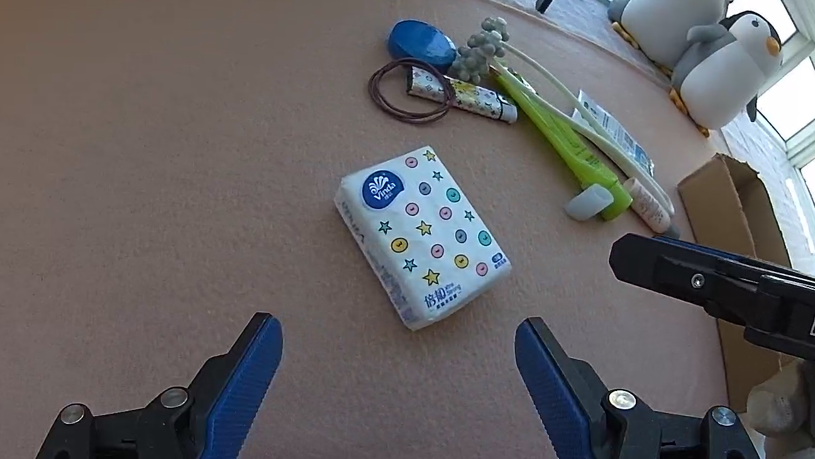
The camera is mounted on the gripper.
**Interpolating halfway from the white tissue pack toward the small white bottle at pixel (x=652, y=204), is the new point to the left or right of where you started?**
right

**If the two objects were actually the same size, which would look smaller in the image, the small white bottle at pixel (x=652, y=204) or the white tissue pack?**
the small white bottle

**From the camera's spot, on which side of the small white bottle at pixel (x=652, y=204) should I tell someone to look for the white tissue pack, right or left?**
left

